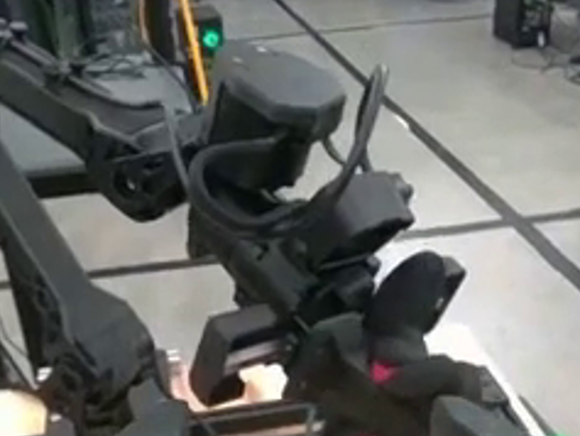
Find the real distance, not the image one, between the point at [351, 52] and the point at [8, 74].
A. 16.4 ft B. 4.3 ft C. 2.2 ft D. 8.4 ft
A. 16.4 ft

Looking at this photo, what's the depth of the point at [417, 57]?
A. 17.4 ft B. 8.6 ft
A. 17.4 ft

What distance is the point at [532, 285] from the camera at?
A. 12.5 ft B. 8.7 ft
B. 8.7 ft

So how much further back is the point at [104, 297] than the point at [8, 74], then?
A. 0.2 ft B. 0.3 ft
B. 0.3 ft

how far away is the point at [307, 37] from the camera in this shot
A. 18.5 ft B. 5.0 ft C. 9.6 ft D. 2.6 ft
A. 18.5 ft

